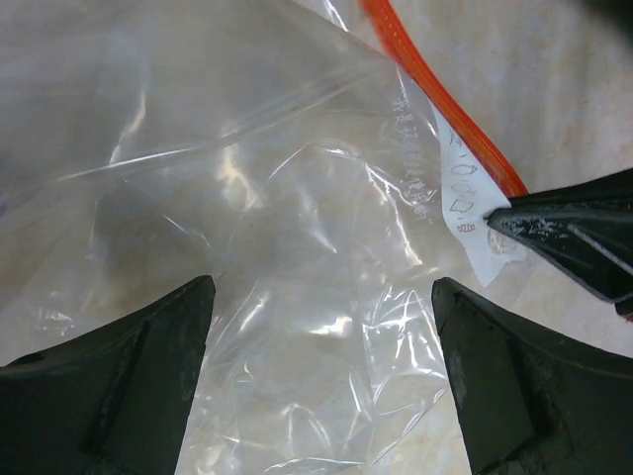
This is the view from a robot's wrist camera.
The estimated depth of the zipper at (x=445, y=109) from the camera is 22.5 cm.
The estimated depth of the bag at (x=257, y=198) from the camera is 17.3 cm.
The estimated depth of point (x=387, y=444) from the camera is 23.9 cm.
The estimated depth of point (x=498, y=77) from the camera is 24.8 cm.
